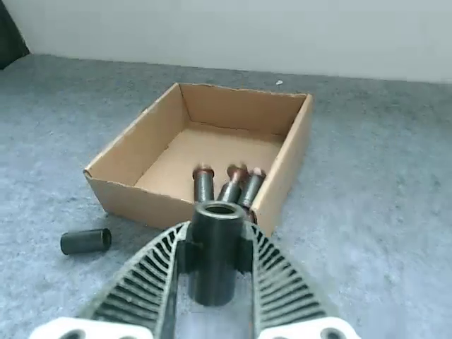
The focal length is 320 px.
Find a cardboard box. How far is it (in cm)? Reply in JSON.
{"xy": [217, 126], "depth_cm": 37.2}
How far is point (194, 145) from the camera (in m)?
0.350
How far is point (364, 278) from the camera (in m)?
0.215
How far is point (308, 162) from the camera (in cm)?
31.0
